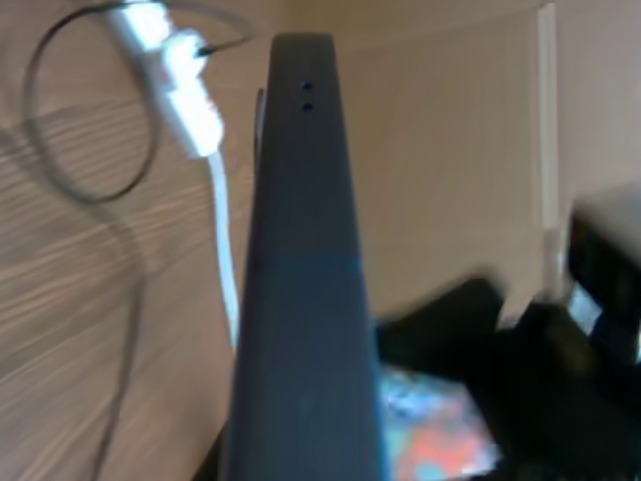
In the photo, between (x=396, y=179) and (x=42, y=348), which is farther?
(x=396, y=179)

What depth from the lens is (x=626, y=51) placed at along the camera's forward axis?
834 mm

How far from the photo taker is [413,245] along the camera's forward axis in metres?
1.03

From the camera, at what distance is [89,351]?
46.2 cm

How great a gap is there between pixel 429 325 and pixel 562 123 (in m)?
0.79

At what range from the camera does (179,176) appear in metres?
0.62

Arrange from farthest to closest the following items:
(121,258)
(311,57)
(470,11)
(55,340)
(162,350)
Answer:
(470,11), (162,350), (121,258), (55,340), (311,57)

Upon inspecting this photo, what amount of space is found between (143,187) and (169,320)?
161 mm

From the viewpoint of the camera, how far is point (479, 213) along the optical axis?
0.97 metres

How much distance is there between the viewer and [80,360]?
451 millimetres

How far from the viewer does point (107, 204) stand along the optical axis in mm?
498

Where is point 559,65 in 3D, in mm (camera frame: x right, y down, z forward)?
(387, -287, 865)

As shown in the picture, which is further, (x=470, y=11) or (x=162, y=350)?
(x=470, y=11)

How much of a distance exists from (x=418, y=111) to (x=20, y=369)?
2.580 feet

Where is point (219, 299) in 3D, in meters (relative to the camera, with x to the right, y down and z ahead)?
(-0.144, 0.083, 0.690)

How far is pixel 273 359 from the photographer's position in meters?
0.06

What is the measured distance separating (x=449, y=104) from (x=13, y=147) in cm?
74.3

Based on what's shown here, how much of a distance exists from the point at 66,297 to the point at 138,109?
23.3cm

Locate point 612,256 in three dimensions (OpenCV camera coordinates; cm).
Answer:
(9.7, 0.6, 17.8)

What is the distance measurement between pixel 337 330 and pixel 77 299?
453 mm

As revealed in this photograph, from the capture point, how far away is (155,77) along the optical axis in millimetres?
550

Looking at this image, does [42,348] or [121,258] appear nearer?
[42,348]

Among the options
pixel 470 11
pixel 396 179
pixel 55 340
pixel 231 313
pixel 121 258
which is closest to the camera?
pixel 55 340
